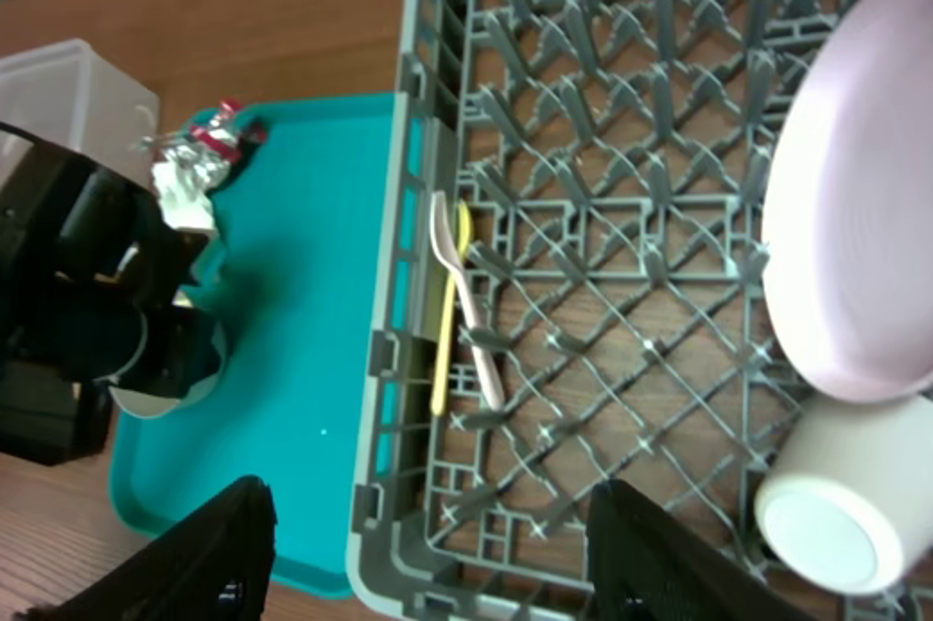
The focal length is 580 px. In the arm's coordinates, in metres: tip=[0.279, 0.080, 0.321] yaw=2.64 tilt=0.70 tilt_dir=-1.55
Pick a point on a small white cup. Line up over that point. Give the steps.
Small white cup: pixel (856, 487)
Spot straight below the gripper: (616, 422)
Error right in the picture ≈ 0.106 m
Error up in the picture ≈ -0.018 m
Picture right, in the arm's axes = (cos(yaw), sin(yaw)) = (cos(2.64), sin(2.64)) = (-0.877, 0.481)
Picture up, in the arm's axes = (-sin(yaw), cos(yaw)) = (-0.481, -0.877)
Move = error right × picture right + error up × picture up = 0.106 × (-0.877, 0.481) + (-0.018) × (-0.481, -0.877) = (-0.084, 0.067) m
Goal = tip + move = (0.279, 0.080) + (-0.084, 0.067) = (0.195, 0.147) m
Distance to move = √((-0.084)² + 0.067²) = 0.107 m
Lined up before the move (within 0.02 m)? 0.107 ≥ 0.02, so no
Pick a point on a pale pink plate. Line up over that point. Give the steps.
Pale pink plate: pixel (883, 209)
Spot straight below the gripper: (616, 422)
Error right in the picture ≈ 0.140 m
Error up in the picture ≈ 0.112 m
Picture right, in the arm's axes = (cos(yaw), sin(yaw)) = (cos(2.64), sin(2.64)) = (-0.877, 0.481)
Picture up, in the arm's axes = (-sin(yaw), cos(yaw)) = (-0.481, -0.877)
Move = error right × picture right + error up × picture up = 0.140 × (-0.877, 0.481) + 0.112 × (-0.481, -0.877) = (-0.177, -0.031) m
Goal = tip + move = (0.279, 0.080) + (-0.177, -0.031) = (0.102, 0.049) m
Distance to move = √((-0.177)² + (-0.031)²) = 0.180 m
Lined up before the move (within 0.02 m)? 0.180 ≥ 0.02, so no
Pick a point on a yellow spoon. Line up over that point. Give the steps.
Yellow spoon: pixel (447, 325)
Spot straight below the gripper: (616, 422)
Error right in the picture ≈ -0.113 m
Error up in the picture ≈ 0.067 m
Picture right, in the arm's axes = (cos(yaw), sin(yaw)) = (cos(2.64), sin(2.64)) = (-0.877, 0.481)
Picture up, in the arm's axes = (-sin(yaw), cos(yaw)) = (-0.481, -0.877)
Move = error right × picture right + error up × picture up = -0.113 × (-0.877, 0.481) + 0.067 × (-0.481, -0.877) = (0.067, -0.113) m
Goal = tip + move = (0.279, 0.080) + (0.067, -0.113) = (0.346, -0.033) m
Distance to move = √(0.067² + (-0.113)²) = 0.131 m
Lined up before the move (within 0.02 m)? 0.131 ≥ 0.02, so no
